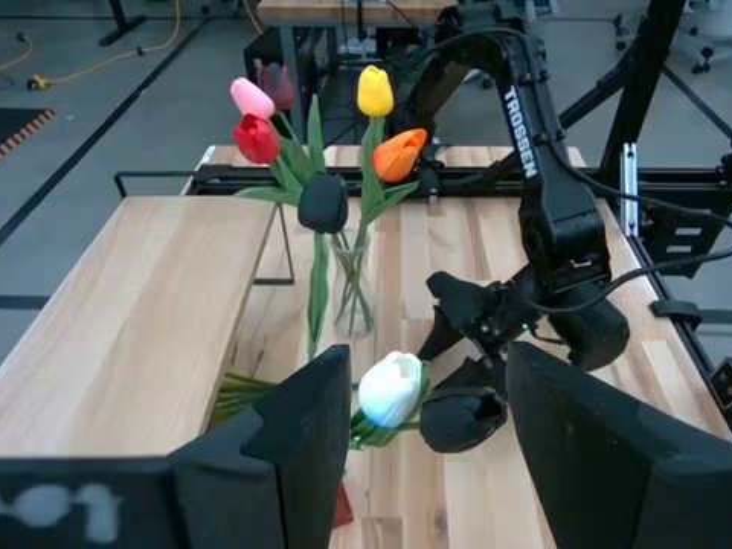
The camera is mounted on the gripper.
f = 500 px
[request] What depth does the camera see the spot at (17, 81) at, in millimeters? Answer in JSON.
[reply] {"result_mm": 3528}
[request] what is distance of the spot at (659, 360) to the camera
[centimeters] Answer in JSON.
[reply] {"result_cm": 60.6}
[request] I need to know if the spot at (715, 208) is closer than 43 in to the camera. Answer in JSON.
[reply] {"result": true}
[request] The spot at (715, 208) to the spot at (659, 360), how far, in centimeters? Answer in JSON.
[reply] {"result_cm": 44.1}
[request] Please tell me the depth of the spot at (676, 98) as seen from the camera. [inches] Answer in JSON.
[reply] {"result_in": 127.1}
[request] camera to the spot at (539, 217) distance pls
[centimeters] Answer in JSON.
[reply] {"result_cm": 48.1}
